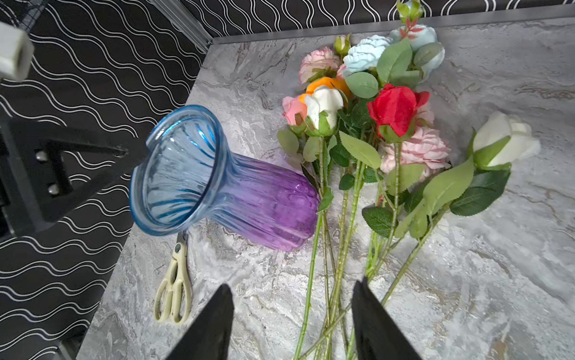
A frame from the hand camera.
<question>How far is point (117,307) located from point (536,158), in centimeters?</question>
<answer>69.9 centimeters</answer>
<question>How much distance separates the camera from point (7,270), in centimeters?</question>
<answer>44.7 centimeters</answer>
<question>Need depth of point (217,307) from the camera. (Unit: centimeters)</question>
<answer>8.3 centimeters</answer>
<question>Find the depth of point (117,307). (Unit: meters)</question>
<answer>0.500 meters</answer>
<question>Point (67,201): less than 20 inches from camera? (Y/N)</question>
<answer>Y</answer>
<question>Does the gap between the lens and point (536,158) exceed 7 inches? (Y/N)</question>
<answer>Y</answer>
